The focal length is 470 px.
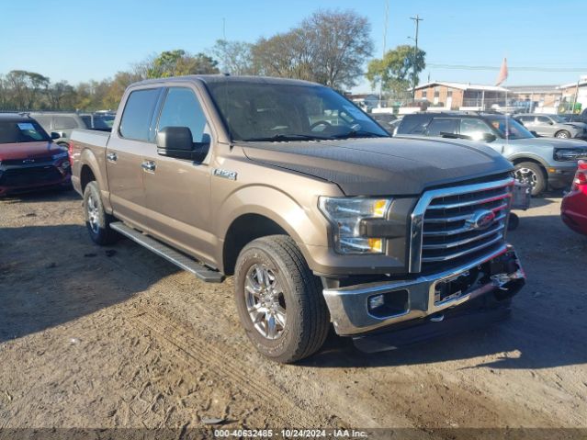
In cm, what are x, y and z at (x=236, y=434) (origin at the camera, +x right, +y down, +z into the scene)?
(-32, 120, 266)

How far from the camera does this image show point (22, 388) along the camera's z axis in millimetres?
3120

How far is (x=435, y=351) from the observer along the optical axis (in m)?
3.55

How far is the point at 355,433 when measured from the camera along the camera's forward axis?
8.71ft

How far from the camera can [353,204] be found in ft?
9.16

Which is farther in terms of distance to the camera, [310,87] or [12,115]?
[12,115]

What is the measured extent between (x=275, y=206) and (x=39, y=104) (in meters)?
46.5

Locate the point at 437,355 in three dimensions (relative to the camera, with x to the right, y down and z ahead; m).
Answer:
(1.06, 1.00, 3.50)

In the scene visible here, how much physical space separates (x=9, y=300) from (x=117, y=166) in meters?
1.75

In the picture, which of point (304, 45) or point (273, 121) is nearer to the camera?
point (273, 121)

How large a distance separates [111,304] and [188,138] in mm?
1829

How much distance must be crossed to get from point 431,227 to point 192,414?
1.83 m

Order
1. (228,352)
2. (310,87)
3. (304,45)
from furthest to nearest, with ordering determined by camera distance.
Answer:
(304,45)
(310,87)
(228,352)

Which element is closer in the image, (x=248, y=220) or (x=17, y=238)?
(x=248, y=220)

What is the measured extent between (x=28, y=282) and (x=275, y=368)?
322cm

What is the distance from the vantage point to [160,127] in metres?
4.64

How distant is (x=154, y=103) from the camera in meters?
4.86

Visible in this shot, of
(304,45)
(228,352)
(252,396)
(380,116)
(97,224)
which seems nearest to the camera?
(252,396)

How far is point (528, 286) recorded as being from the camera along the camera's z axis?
4.84m

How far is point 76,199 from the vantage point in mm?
9863

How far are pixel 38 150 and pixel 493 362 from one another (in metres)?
9.34

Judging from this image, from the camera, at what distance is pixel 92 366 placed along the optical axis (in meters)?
3.38

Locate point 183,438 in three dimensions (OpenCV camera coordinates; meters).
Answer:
(-0.61, 1.21, 2.62)
